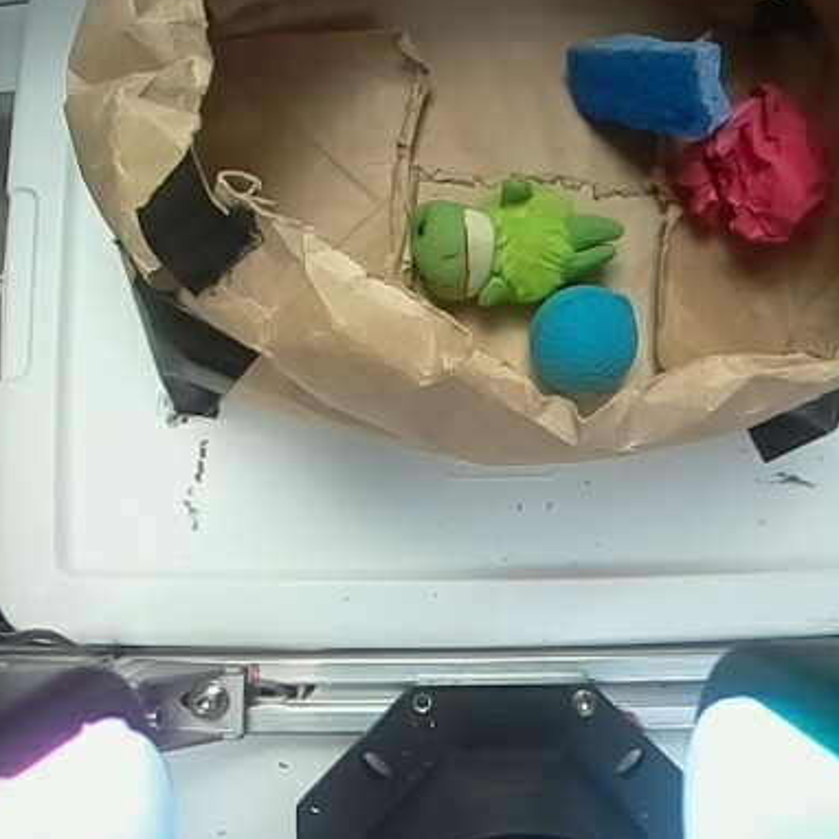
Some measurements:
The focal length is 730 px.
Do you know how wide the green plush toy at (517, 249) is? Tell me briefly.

45mm, roughly.

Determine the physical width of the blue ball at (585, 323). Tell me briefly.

The blue ball at (585, 323): about 39mm.

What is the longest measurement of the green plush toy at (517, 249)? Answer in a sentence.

I'd say 73mm.

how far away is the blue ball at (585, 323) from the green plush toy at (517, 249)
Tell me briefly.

approx 38mm

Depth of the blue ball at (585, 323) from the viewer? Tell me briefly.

About 266mm.

